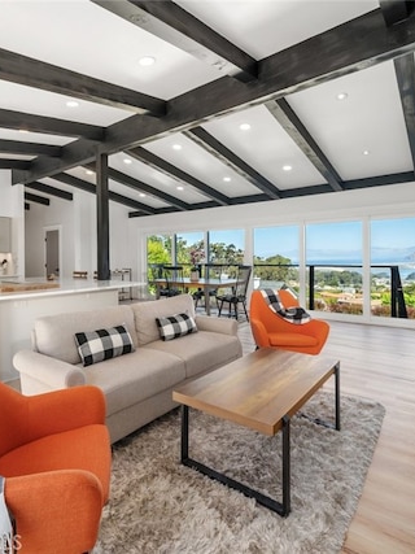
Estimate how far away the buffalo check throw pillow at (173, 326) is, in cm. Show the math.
Endpoints: (158, 330), (194, 320)
Physical span ≈ 35.3 cm
Span in the image = sqrt((194 - 158)^2 + (330 - 320)^2) = 37 px
Focal length ≈ 340 px
Depth = focal length * physical span / span in the image = 340 * 35.3 / 37 = 324.4 cm
